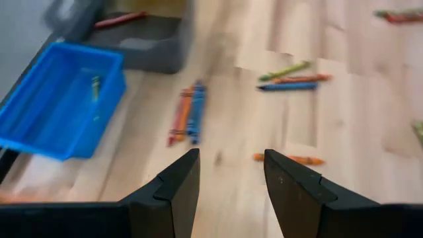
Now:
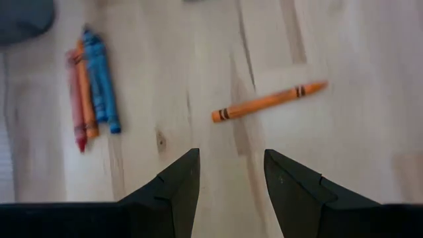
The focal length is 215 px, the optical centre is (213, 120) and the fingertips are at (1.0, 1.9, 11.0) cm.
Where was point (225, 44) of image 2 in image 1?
[272, 120]
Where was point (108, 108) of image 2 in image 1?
[196, 127]
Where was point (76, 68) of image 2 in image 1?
[185, 99]
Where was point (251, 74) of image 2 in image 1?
[283, 140]
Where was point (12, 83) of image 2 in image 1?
[142, 92]
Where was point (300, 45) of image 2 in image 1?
[314, 137]
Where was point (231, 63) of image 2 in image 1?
[273, 131]
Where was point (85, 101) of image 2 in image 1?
[183, 119]
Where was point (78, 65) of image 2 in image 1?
[186, 98]
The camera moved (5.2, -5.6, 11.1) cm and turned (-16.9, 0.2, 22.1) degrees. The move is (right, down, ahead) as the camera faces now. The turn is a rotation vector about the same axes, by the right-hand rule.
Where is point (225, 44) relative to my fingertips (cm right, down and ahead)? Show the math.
Match in image 1: (272, 120)
Lens distortion: small
Corrected for the turn = (272, 120) rotated by (16.9, -0.2, -22.1) degrees = (258, 32)
Parallax in x = 258 − 225 = 33 px
Pixels from centre = 258 − 213 = 45 px
Depth = (focal length × move right − pixels from centre × move ahead) ÷ parallax = (215 × 5.2 − 45 × 11.1) ÷ 33 = (1118 − 499.5) ÷ 33 = 618.5 ÷ 33 = 18.7 cm
Right of the camera = (x − centre x) × depth ÷ focal length = (225 − 213) × 18.7 ÷ 215 = 1.0 cm
Down from the camera = (y − centre y) × depth ÷ focal length = (44 − 120) × 18.7 ÷ 215 = -6.6 cm
Offset = (right, down, depth) − fingertips = (1.0, -6.6, 18.7) − (1.0, 1.9, 11.0) = (0.0, -8.5, 7.7) cm
Between the fingers? no
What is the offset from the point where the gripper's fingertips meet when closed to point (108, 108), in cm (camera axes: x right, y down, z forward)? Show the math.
Match in image 1: (196, 127)
Lens distortion: small
Corrected for the turn = (196, 127) rotated by (16.9, -0.2, -22.1) degrees = (186, 70)
Parallax in x = 186 − 108 = 78 px
Pixels from centre = 186 − 213 = -27 px
Depth = (focal length × move right − pixels from centre × move ahead) ÷ parallax = (215 × 5.2 − (-27) × 11.1) ÷ 78 = (1118 − (-299.7)) ÷ 78 = 1417.7 ÷ 78 = 18.2 cm
Right of the camera = (x − centre x) × depth ÷ focal length = (108 − 213) × 18.2 ÷ 215 = -8.9 cm
Down from the camera = (y − centre y) × depth ÷ focal length = (108 − 120) × 18.2 ÷ 215 = -1.0 cm
Offset = (right, down, depth) − fingertips = (-8.9, -1.0, 18.2) − (1.0, 1.9, 11.0) = (-9.9, -2.9, 7.2) cm
Between the fingers? no
